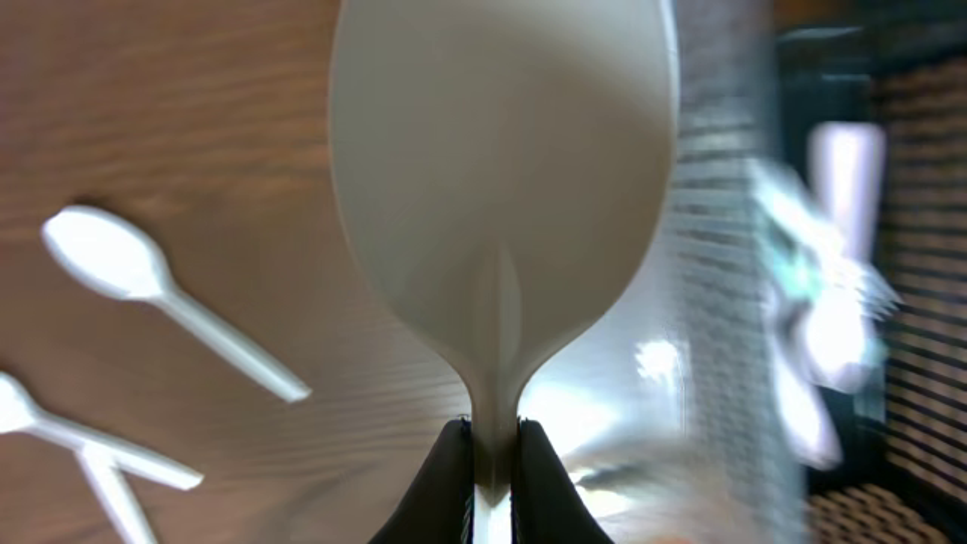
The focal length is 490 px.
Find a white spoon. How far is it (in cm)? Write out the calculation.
Pixel: (98, 247)
Endpoints: (52, 217), (309, 388)
Apparent size = √((309 - 52)² + (388 - 217)²) = 309 px
Real size ≈ 17.8 cm
Depth = focal length · real size / apparent size = 490 · 17.8 / 309 = 28.2 cm
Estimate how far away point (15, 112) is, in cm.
27.5
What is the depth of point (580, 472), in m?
0.33
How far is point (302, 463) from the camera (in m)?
0.32
